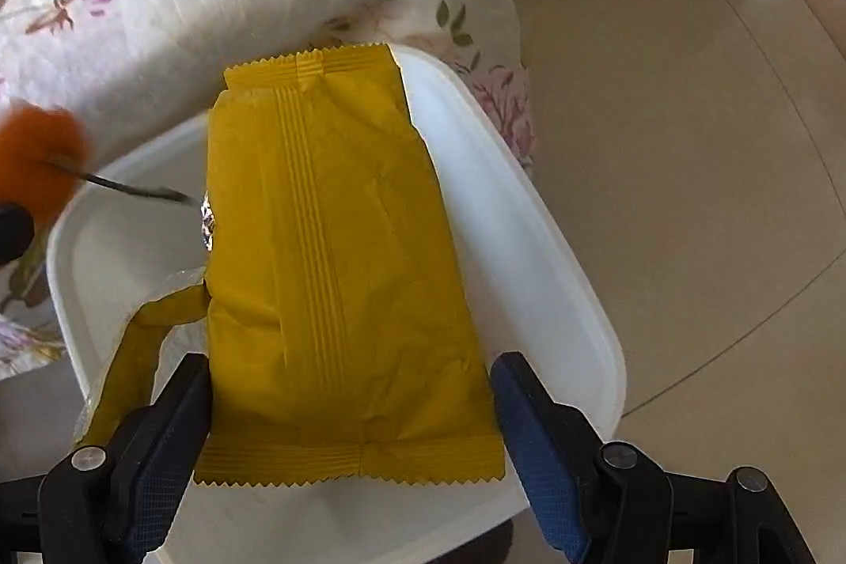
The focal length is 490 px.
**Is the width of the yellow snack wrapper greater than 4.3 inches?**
no

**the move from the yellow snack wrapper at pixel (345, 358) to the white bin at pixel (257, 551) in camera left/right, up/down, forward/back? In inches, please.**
left: 2, down: 5, forward: 4

